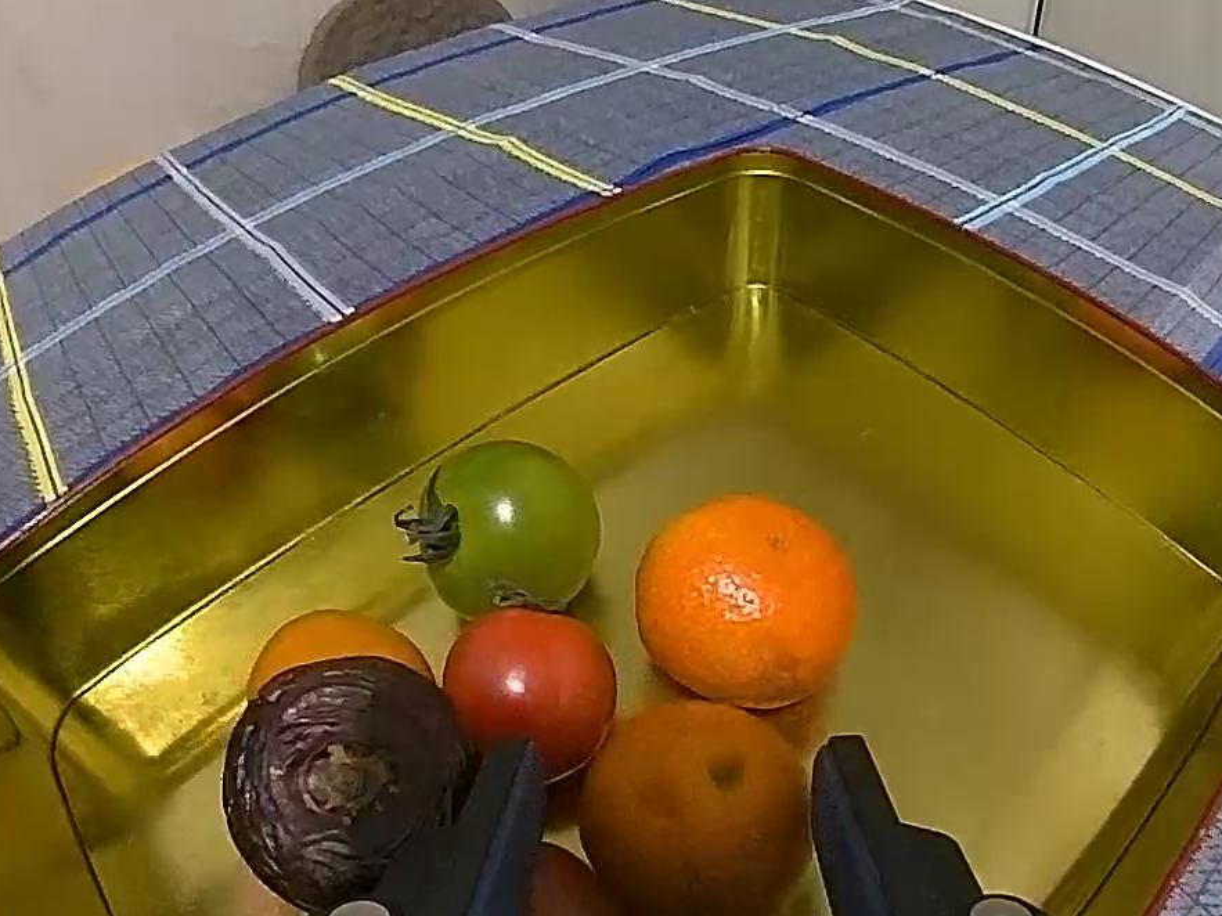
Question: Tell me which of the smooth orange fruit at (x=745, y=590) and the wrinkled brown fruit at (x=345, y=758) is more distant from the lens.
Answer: The smooth orange fruit

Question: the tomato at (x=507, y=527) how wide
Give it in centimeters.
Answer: Approximately 3.5 centimeters

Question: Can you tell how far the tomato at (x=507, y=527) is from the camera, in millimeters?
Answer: Approximately 153 millimeters

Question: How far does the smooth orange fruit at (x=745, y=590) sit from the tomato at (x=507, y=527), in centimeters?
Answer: Approximately 4.5 centimeters

